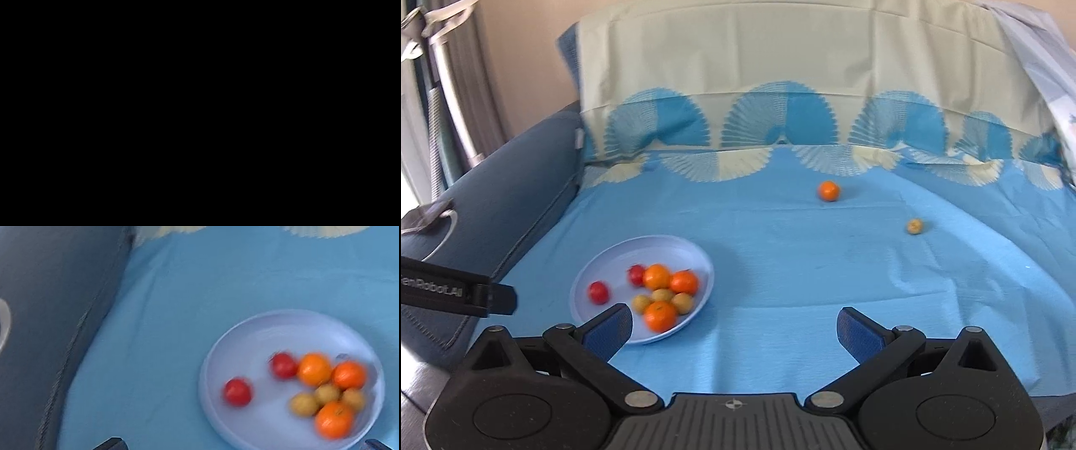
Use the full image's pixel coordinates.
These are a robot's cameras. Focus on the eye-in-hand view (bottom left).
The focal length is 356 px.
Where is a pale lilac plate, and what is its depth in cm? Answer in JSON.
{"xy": [247, 343], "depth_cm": 42.0}
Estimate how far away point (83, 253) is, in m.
0.43
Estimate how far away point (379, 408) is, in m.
0.34
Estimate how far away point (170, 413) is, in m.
0.37
